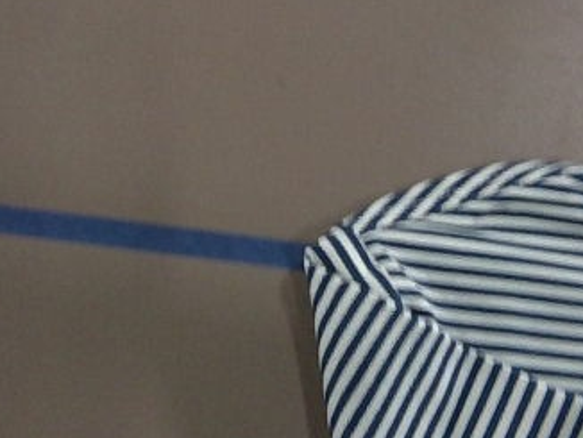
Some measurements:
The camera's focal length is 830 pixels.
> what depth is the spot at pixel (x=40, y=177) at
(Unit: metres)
0.298
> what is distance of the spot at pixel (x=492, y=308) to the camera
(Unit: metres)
0.293
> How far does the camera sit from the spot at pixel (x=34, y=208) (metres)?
0.295
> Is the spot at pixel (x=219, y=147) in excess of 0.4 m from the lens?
No.
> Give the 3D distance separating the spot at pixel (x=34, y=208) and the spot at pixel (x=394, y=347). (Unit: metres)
0.135
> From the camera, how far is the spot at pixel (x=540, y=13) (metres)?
0.327
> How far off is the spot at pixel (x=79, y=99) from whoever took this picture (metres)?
0.307
